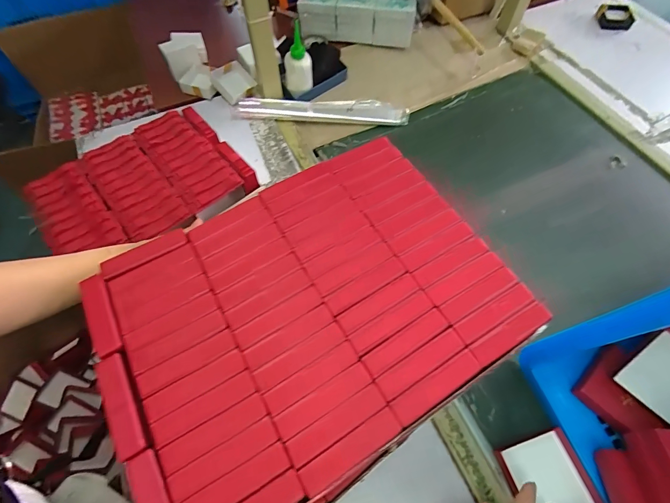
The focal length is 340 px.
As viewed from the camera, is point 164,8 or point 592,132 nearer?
point 592,132

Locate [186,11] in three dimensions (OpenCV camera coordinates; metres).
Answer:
(-0.449, -0.724, 1.013)

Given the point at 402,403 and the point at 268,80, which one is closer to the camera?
the point at 402,403

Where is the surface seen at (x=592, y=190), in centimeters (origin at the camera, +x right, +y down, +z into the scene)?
(49.2, -11.6, 64.2)

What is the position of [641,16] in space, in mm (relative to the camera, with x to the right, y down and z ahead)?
(797, -611, 876)

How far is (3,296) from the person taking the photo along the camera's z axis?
33.2 centimetres

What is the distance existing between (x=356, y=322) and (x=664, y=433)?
36.6cm

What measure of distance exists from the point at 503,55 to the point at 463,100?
0.622ft

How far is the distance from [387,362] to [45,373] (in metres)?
1.049

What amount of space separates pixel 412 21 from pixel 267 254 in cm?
76.5

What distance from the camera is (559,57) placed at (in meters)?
0.823

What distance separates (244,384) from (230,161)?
1.239 feet

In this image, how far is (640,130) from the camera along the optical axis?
2.329 ft

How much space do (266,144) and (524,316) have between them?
577 mm

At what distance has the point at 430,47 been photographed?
2.844 feet

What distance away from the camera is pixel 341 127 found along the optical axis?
729mm

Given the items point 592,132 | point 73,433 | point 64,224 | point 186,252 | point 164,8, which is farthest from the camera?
point 164,8

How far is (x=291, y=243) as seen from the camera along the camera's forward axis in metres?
0.372

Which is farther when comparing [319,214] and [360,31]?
[360,31]

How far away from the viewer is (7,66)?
1142 millimetres

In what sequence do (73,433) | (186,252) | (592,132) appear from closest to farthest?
(186,252) → (592,132) → (73,433)

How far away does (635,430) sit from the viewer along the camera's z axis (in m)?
0.400

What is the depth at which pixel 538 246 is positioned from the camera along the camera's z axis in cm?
60.7
